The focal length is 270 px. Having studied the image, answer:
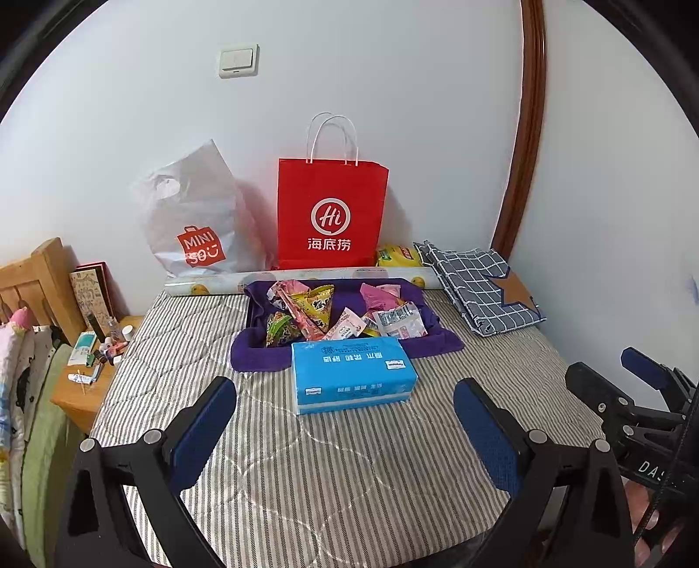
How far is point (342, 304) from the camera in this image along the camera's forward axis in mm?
540

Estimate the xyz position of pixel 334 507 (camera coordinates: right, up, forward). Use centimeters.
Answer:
(-1.0, -21.5, 22.6)

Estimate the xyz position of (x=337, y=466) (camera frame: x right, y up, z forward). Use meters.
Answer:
(-0.008, -0.187, 0.269)

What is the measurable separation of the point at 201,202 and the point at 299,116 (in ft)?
0.955

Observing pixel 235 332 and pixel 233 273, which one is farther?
pixel 233 273

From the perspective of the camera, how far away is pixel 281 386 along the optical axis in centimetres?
36.2

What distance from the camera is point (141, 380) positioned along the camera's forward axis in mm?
323

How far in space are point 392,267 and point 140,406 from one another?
0.581 meters

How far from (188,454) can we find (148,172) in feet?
2.310

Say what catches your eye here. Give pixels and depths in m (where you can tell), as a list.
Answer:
- blue tissue pack [351, 373]: 0.321 m
- yellow packet [397, 256]: 0.673 m
- folded checked cloth [480, 288]: 0.604 m
- cluttered wooden nightstand [88, 393]
- red paper bag [331, 214]: 0.548 m
- white Miniso plastic bag [196, 218]: 0.445 m

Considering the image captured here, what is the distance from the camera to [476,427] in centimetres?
8.4

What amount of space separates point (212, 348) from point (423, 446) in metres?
0.358

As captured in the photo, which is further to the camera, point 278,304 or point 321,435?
point 278,304

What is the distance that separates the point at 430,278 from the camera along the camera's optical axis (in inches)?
24.56

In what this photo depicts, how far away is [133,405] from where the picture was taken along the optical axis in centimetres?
28.2

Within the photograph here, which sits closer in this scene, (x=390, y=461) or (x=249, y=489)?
(x=249, y=489)

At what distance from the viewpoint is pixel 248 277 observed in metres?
0.527

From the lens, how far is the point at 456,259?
0.672m
